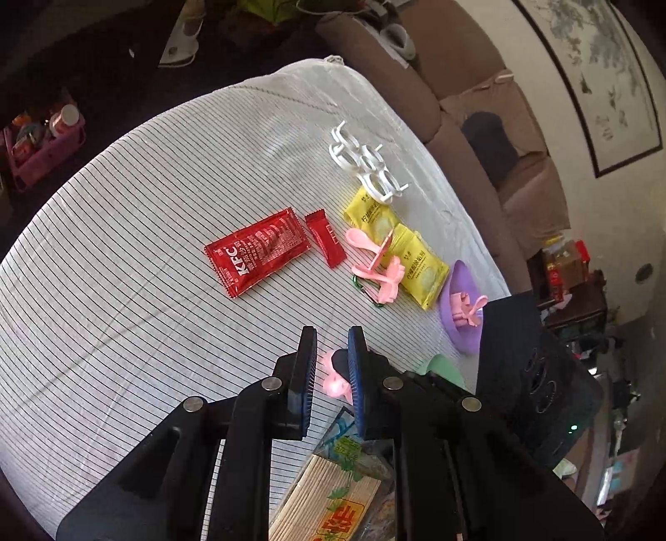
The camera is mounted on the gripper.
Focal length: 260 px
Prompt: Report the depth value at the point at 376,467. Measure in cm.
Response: 16.8 cm

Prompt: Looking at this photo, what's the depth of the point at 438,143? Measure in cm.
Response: 81.5 cm

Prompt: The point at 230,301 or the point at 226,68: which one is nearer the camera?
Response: the point at 230,301

